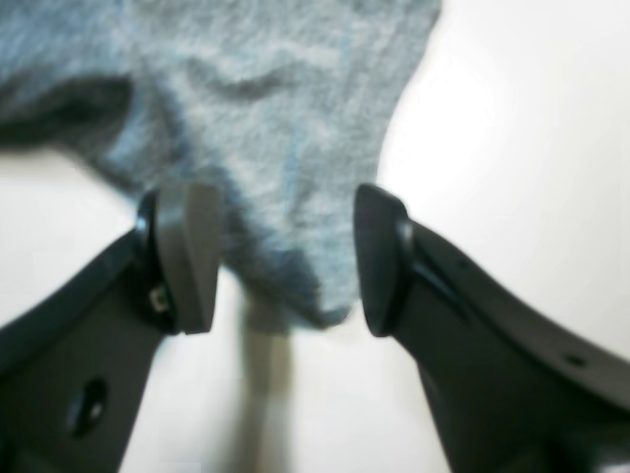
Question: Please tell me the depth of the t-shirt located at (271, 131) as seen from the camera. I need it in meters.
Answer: 0.151 meters.

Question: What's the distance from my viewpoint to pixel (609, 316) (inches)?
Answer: 9.4 inches.

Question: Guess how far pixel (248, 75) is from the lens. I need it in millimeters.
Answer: 146 millimeters.

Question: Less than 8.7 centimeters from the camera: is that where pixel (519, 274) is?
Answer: No.

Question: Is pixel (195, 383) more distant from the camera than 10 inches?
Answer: No.

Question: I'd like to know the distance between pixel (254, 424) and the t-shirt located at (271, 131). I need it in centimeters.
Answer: 11.9 centimeters.

